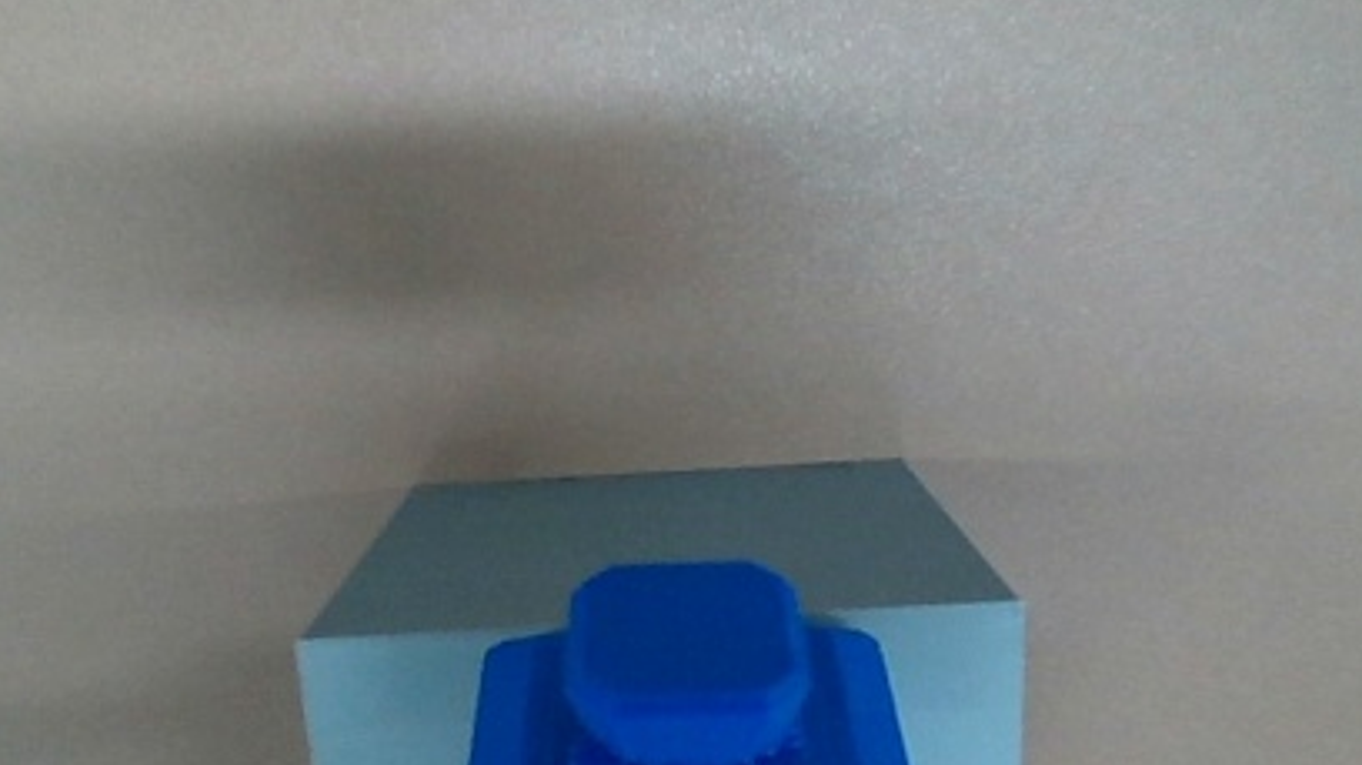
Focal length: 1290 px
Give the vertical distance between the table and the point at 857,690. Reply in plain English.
It's 3.9 inches up.
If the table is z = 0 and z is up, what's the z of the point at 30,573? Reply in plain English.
It's 0.0 inches up.
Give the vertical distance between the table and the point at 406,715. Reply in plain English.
Its height is 3.1 inches.
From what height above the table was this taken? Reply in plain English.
It's 9.1 inches up.
